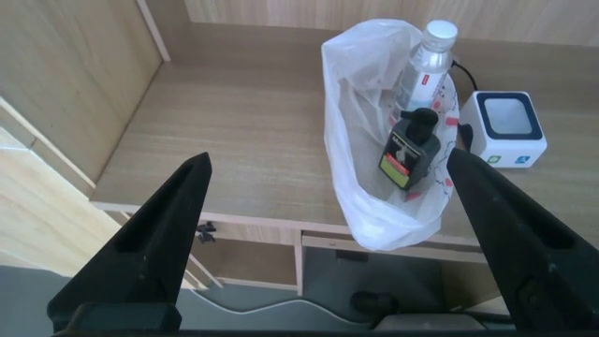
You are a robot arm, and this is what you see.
Estimate the black bottle's real width, not how big it looks in the image. [cm] Number only. 6.3
distance from camera to the bag (cm)? Number only. 35.4
If I'm looking through this camera, how far away is the black cap (cm)? Number only. 37.3
